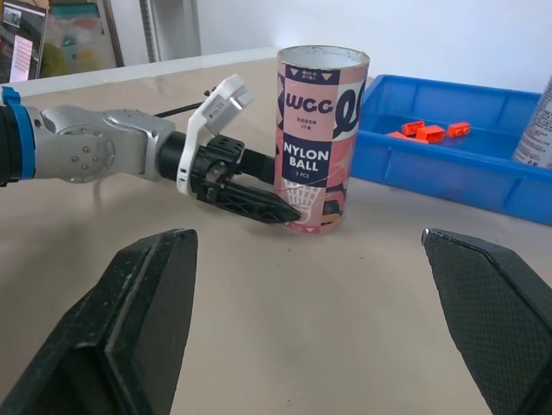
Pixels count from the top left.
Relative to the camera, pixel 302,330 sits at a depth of 22.7 cm.
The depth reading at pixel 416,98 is 50.6 cm.
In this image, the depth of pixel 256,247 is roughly 29.3 cm.
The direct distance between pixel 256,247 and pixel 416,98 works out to 37.0 cm.
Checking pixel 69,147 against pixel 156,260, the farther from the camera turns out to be pixel 69,147.
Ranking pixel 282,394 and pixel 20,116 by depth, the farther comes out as pixel 20,116.
